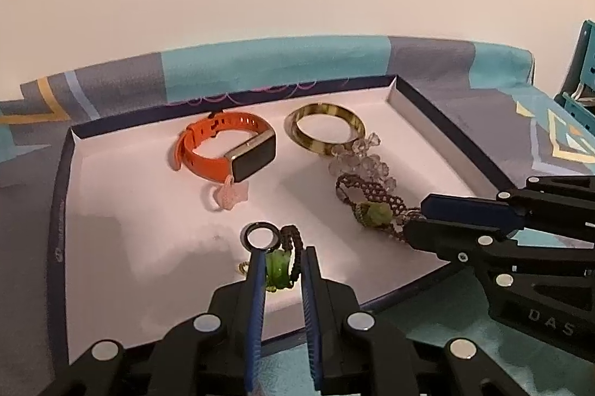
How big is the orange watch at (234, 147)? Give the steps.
Real size ≈ 7.0 cm
Endpoints: (175, 146), (275, 148)
Apparent size = √((275 − 175)² + (148 − 146)²) = 100 px
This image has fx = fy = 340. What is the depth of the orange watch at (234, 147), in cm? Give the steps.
Depth = focal length × real size / apparent size = 340 × 7.0 / 100 = 23.8 cm
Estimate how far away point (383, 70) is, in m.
0.37
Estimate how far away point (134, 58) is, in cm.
27.5
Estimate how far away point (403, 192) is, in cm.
23.4
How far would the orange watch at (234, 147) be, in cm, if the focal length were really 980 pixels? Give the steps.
Depth = focal length × real size / apparent size = 980 × 7.0 / 100 = 68.6 cm
